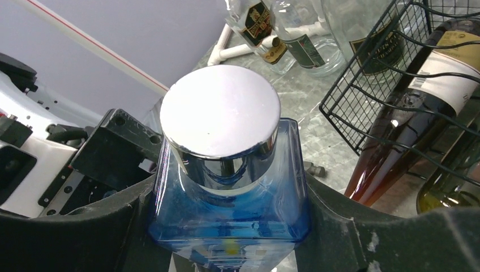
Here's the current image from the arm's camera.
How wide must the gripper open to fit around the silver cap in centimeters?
3.3
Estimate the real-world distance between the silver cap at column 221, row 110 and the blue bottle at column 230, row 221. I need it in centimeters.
3.7
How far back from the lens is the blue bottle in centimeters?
8.1
